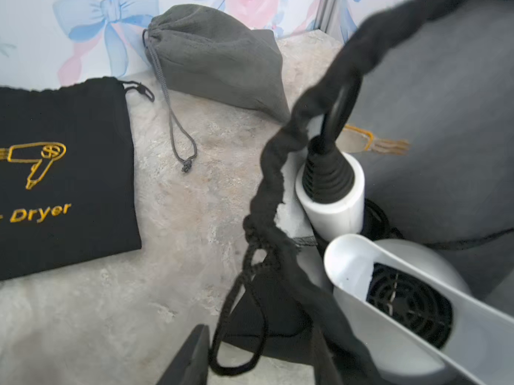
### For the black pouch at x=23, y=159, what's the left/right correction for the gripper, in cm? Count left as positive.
25.7

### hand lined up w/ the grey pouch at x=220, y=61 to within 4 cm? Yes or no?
No.

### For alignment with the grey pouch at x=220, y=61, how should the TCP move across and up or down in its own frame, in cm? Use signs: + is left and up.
5.3, 8.5

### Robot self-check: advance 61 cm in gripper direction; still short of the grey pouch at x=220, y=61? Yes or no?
No.

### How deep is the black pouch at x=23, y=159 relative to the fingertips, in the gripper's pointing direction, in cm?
19.2

